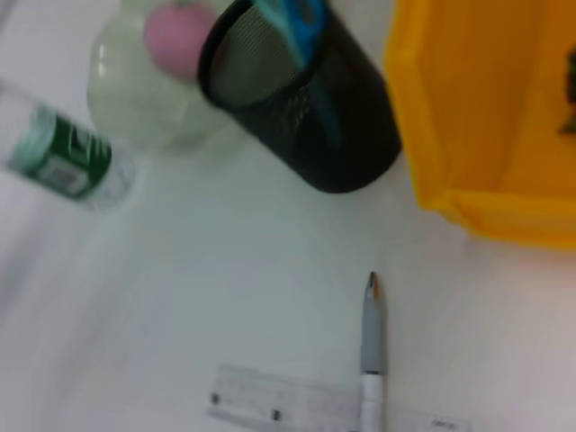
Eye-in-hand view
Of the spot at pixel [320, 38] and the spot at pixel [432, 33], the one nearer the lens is the spot at pixel [432, 33].
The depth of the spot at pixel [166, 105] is 18.5 inches.
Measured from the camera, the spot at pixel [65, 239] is 19.0 inches away.
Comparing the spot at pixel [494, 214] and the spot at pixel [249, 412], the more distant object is the spot at pixel [249, 412].
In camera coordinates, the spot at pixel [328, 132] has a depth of 11.6 inches.
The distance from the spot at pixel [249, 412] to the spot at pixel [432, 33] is 8.8 inches.
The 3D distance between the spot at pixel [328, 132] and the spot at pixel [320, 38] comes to 2.1 inches.
